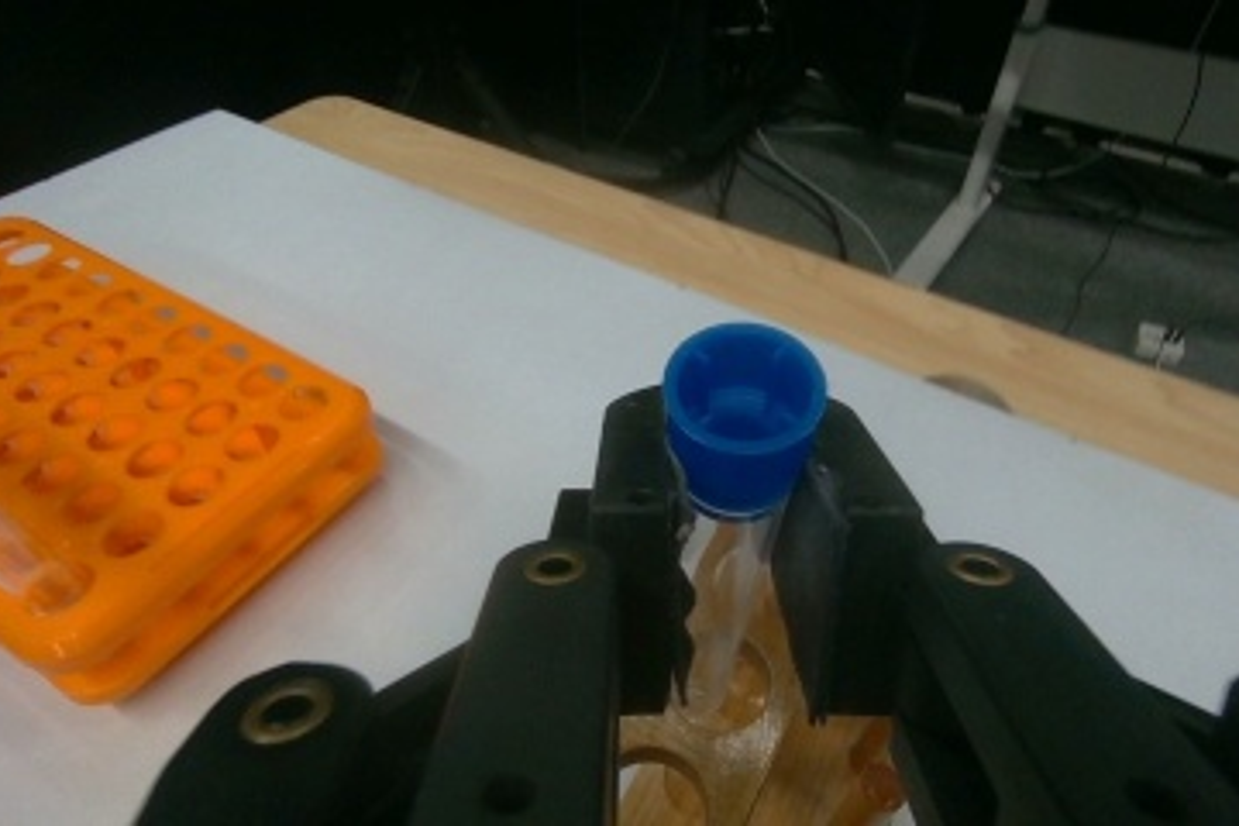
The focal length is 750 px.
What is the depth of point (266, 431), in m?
0.262
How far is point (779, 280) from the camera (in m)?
0.441
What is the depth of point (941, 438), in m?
0.326
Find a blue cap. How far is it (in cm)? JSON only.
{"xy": [745, 414], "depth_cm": 8.8}
